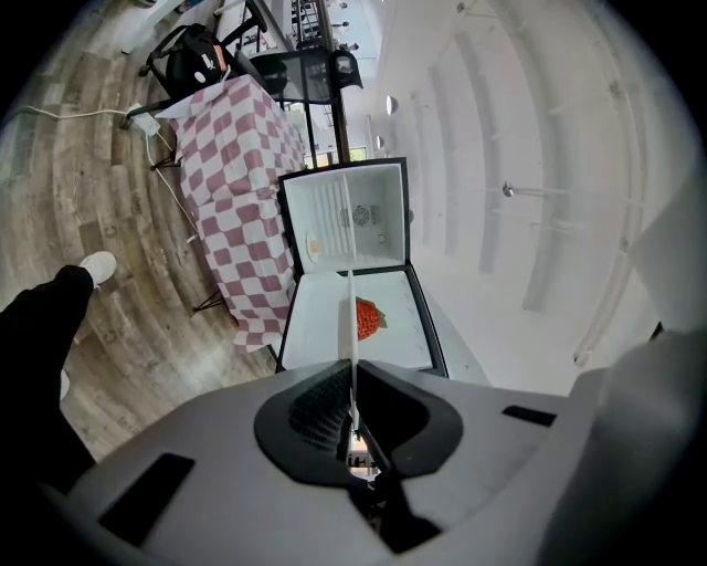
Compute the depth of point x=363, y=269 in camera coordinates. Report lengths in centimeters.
Depth: 63.4 centimeters.
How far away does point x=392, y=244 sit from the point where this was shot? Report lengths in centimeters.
The depth is 75.6 centimeters.
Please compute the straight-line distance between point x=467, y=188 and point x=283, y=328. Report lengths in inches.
152.9 inches
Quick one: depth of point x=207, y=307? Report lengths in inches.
It's roughly 31.1 inches from the lens.
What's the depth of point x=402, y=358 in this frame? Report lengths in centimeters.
The depth is 39.2 centimeters.
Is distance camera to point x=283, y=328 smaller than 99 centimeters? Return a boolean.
true
